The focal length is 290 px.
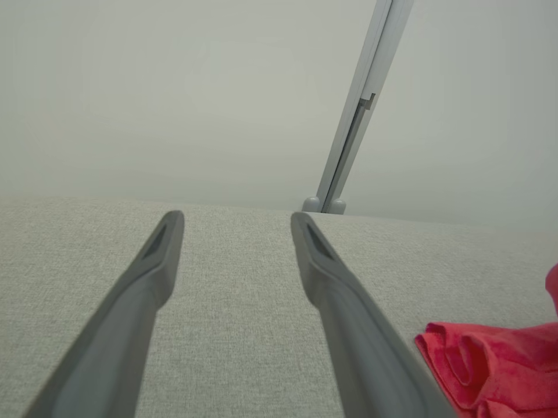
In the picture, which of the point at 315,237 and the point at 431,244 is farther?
the point at 431,244

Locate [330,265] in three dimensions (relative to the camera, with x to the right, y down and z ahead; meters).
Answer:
(0.014, 0.015, 0.080)

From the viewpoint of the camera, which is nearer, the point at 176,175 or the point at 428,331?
the point at 428,331

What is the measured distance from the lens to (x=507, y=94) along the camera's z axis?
669 mm

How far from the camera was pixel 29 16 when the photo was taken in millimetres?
445

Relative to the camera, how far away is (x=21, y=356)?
0.172 m

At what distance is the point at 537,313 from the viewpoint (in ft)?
1.043

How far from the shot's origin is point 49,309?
206 millimetres

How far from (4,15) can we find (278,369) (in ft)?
2.374

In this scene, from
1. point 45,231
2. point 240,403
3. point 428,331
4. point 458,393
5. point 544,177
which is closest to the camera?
point 240,403

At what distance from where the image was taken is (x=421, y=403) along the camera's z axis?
53 mm

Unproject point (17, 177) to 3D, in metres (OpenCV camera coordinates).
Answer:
(-0.619, -0.075, 0.598)

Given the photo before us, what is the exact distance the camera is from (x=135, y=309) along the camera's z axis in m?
0.068

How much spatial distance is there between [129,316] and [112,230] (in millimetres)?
283

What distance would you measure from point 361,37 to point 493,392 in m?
0.582

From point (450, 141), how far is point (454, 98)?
0.105 meters

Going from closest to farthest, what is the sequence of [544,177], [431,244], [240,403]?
[240,403]
[431,244]
[544,177]

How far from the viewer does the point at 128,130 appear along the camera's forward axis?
58.4 centimetres

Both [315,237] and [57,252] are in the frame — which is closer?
[315,237]

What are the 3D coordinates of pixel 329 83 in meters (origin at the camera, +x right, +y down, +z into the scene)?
(0.105, -0.261, 0.599)

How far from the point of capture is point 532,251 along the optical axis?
44.7cm

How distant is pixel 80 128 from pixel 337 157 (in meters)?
0.585

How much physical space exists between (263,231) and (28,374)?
25.2 cm
